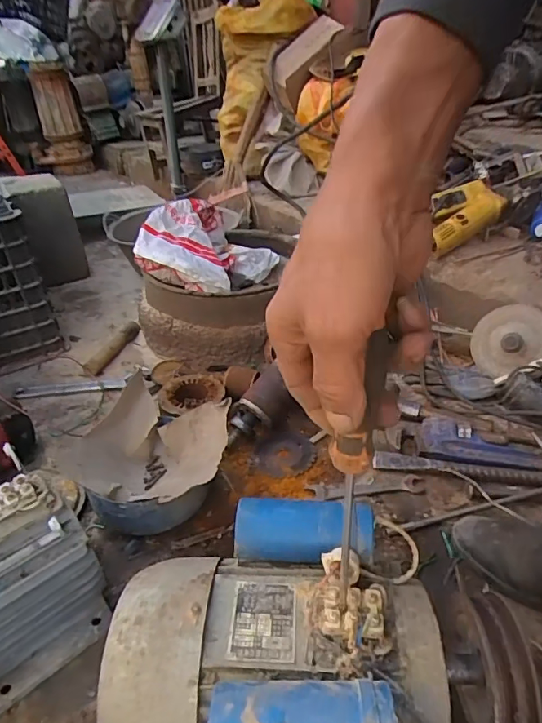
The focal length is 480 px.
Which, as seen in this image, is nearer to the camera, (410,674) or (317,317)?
(317,317)

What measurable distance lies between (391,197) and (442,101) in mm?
51

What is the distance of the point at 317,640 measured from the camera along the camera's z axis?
14.53 inches

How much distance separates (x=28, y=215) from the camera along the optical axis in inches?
52.80

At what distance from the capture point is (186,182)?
2096 mm

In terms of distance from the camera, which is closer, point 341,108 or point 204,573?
point 204,573

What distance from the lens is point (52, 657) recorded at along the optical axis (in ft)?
1.718

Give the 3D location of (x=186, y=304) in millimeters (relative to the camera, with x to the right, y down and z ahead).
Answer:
(-175, -118, 996)

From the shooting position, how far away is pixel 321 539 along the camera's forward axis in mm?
420

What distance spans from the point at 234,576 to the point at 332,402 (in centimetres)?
25.3

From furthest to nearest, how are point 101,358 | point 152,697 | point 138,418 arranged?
point 101,358 → point 138,418 → point 152,697

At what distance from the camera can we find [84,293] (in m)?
1.424

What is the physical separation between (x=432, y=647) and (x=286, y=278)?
12.45 inches

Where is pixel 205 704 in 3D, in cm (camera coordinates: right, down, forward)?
(-4.9, 25.6, 35.8)

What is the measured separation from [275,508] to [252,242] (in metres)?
0.980

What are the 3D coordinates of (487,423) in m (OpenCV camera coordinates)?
(0.365, 0.105, 0.808)

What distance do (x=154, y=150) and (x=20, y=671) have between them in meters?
2.225

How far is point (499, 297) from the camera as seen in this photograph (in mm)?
975

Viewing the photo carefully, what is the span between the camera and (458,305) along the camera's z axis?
103.3 cm

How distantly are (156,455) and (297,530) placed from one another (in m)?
0.392

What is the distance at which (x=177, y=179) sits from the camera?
209.6cm

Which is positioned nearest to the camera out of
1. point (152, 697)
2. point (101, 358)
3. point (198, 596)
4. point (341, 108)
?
point (152, 697)

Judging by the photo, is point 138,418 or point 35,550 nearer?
point 35,550
